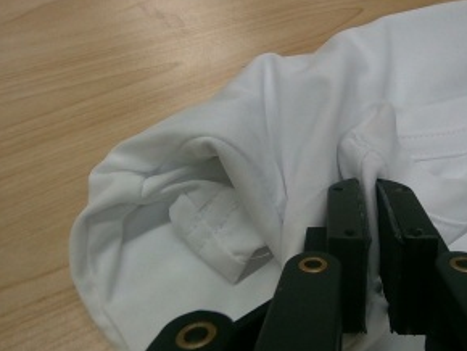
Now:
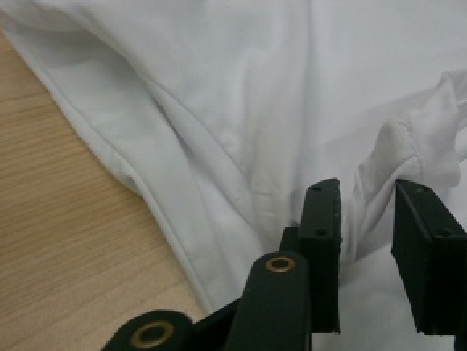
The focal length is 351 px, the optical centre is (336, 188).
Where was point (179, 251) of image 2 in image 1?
out of view
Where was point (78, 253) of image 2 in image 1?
out of view
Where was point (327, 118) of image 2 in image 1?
hidden
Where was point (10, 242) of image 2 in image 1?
out of view
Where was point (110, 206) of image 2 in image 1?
out of view
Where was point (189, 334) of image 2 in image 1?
on the gripper
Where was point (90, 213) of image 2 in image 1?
out of view
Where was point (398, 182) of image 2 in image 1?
on the gripper
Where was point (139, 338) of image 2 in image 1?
on the gripper
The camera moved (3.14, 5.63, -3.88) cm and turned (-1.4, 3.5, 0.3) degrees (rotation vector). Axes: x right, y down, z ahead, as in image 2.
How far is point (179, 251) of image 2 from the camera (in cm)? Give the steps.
Same point in image 1: out of view, so can't triangulate
Depth by eye ≈ 11.1 cm
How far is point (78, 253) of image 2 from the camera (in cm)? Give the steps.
Same point in image 1: out of view, so can't triangulate
Depth by eye ≈ 10.6 cm
